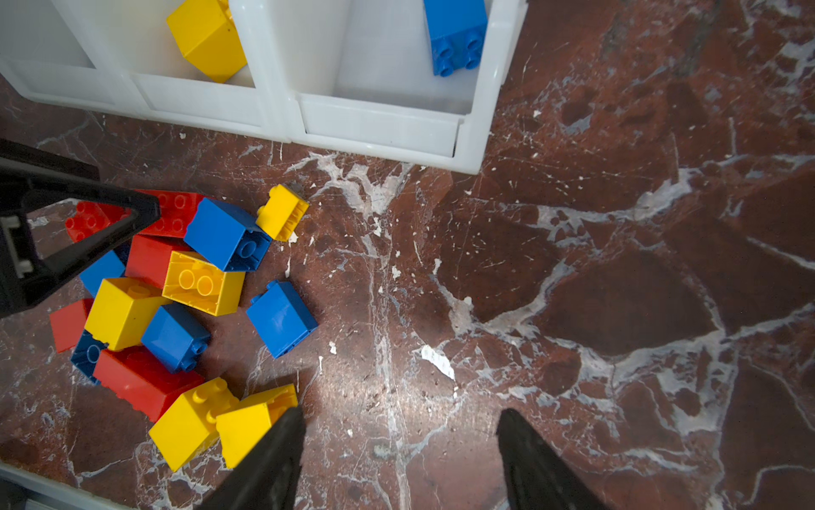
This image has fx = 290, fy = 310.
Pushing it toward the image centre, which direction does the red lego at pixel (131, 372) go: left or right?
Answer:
right
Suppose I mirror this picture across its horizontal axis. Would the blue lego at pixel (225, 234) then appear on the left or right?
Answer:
left
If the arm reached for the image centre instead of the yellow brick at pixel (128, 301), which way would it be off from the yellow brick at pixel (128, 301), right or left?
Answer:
right
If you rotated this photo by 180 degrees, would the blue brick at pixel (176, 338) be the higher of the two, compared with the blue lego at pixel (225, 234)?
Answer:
yes
